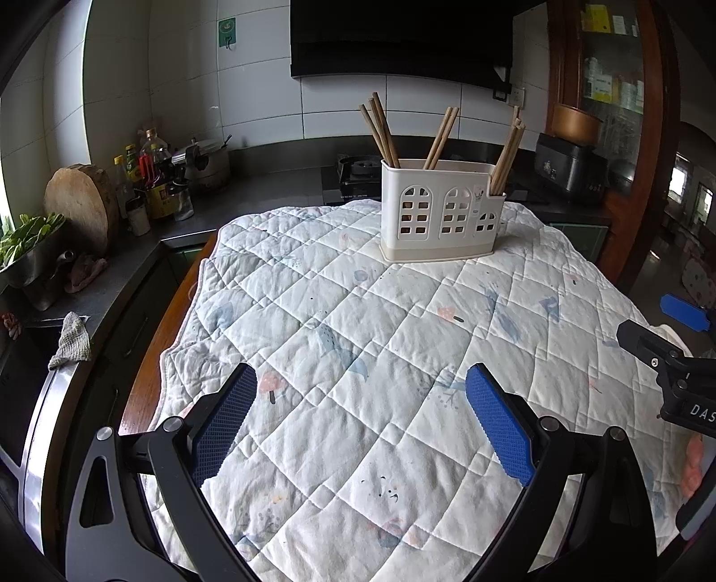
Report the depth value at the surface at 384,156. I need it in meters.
~0.323 m
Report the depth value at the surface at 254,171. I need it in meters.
~0.976 m
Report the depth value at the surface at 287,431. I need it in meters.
~0.208 m
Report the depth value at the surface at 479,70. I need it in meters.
~0.778 m
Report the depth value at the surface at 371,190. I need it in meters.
~0.747 m
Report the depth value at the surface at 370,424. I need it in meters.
~0.216 m
